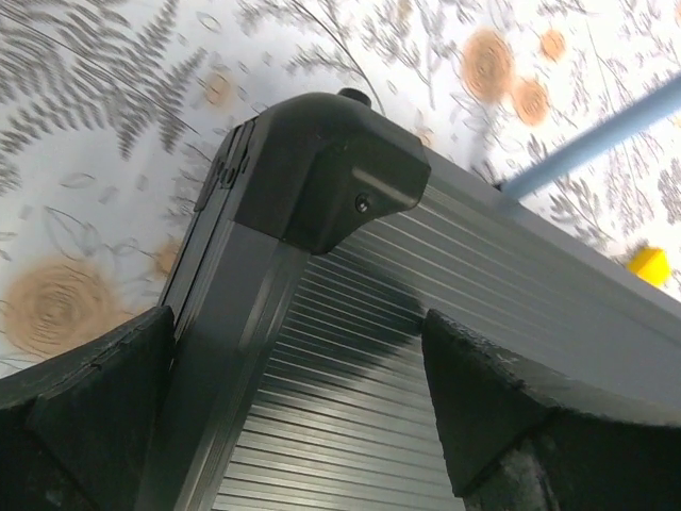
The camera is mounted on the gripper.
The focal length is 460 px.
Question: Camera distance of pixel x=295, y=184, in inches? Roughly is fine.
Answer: 5 inches

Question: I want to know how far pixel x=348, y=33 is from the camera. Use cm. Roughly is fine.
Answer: 23 centimetres

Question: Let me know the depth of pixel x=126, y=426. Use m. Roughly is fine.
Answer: 0.11 metres

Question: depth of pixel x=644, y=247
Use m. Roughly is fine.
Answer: 0.37 metres

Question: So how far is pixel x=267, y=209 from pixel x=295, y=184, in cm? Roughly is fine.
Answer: 1 centimetre

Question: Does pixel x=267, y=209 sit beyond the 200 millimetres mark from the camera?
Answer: no

